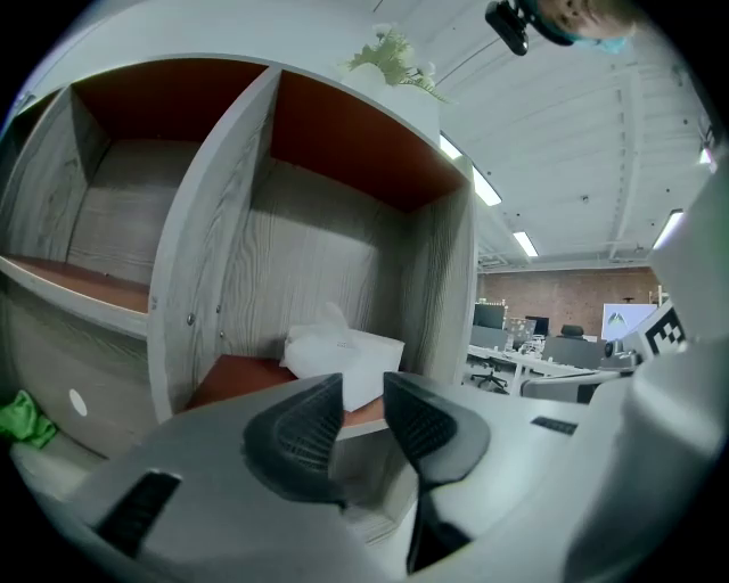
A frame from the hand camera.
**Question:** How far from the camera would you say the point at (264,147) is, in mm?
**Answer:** 141 millimeters.

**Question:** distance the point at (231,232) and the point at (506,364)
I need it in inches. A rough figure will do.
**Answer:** 158 inches.

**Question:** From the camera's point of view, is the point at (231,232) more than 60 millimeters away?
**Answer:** Yes.

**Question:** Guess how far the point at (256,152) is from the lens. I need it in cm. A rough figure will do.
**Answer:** 13 centimeters.

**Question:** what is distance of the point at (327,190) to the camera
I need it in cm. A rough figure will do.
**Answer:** 22 centimeters.

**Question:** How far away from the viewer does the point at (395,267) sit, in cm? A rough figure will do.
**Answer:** 28 centimeters.

